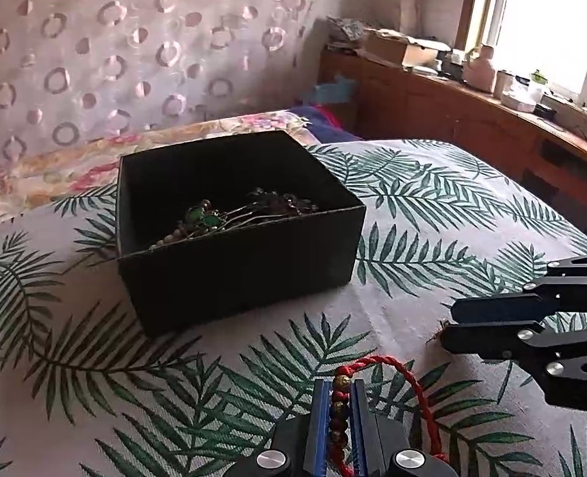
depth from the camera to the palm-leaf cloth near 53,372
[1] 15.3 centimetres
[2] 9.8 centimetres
1
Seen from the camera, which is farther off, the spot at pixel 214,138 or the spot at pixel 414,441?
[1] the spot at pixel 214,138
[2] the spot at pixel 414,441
1
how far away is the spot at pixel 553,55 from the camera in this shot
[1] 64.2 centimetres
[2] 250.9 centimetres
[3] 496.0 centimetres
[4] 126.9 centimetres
4
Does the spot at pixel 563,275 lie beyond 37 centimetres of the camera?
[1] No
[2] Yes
1
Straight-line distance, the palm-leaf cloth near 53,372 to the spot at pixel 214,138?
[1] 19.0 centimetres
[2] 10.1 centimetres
1
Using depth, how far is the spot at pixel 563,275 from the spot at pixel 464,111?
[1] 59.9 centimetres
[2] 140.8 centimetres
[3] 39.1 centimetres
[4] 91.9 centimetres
2
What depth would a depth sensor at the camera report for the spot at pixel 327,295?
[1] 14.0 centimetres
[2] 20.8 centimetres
2
